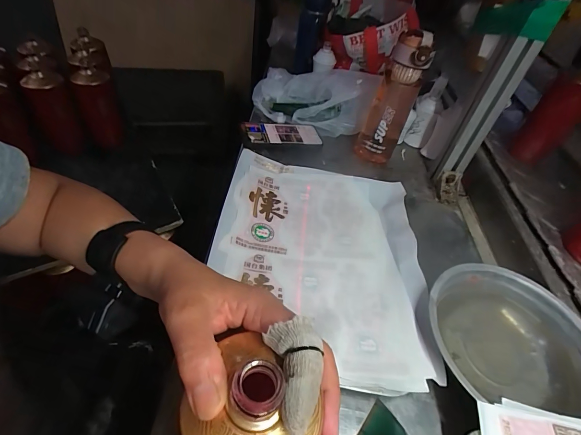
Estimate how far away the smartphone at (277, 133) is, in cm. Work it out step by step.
Edges: (244, 132), (319, 136)
True span across the view ≈ 15.5 cm
Span in pixels = sqrt((319 - 244)^2 + (136 - 132)^2) = 75 px
Focal length ≈ 320 px
Depth = focal length * true span / span in pixels = 320 * 15.5 / 75 = 66.1 cm
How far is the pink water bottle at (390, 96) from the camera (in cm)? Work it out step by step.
Edges: (422, 31), (367, 161)
True span across the view ≈ 26.8 cm
Span in pixels = sqrt((422 - 367)^2 + (161 - 31)^2) = 141 px
Depth = focal length * true span / span in pixels = 320 * 26.8 / 141 = 60.8 cm
